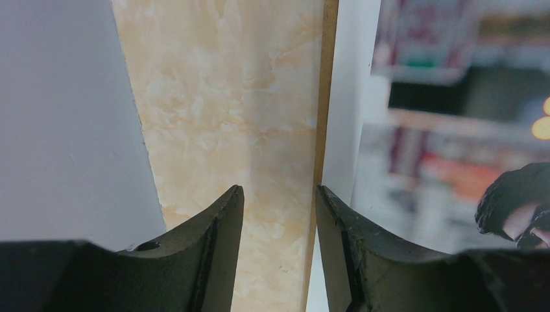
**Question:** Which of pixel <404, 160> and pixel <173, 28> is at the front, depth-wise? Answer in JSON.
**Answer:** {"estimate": "pixel <404, 160>"}

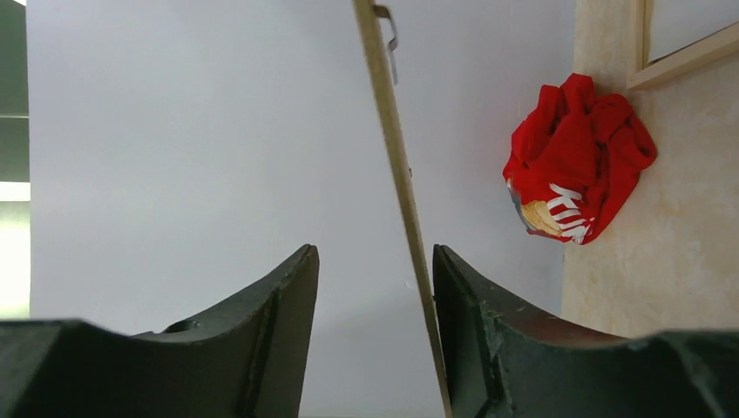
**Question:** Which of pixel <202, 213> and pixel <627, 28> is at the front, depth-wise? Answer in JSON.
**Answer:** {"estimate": "pixel <627, 28>"}

